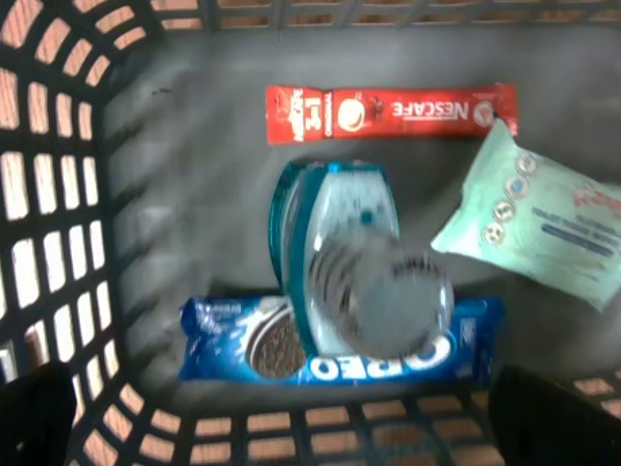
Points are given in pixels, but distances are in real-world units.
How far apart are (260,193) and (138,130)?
0.269 feet

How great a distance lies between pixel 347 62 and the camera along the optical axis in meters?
0.266

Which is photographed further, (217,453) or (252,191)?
(252,191)

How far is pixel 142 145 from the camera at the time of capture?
25.8cm

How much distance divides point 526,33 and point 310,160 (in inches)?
6.07

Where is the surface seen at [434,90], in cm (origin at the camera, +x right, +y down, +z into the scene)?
(7.5, -8.7, 27.4)

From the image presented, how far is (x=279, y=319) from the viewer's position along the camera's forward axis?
26.2cm

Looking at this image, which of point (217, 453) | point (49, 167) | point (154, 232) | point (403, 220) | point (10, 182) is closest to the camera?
point (10, 182)

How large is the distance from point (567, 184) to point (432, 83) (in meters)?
0.102

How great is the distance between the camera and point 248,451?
241 millimetres

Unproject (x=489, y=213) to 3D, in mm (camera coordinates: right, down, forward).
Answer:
(108, -12, 276)

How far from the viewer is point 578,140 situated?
0.300 metres

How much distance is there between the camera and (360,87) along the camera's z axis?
0.271 meters

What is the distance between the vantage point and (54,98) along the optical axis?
0.629ft

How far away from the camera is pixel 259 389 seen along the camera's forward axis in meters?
0.276

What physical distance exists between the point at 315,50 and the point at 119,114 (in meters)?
0.122

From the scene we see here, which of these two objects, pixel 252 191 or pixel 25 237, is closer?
pixel 25 237

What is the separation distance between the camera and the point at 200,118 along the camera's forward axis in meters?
0.261

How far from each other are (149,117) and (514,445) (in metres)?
0.243

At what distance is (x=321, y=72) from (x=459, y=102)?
87 millimetres

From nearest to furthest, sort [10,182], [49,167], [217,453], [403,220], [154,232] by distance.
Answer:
[10,182], [49,167], [217,453], [154,232], [403,220]

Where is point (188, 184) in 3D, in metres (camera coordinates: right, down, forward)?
(-0.075, -0.029, 0.266)

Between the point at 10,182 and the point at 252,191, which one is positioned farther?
the point at 252,191
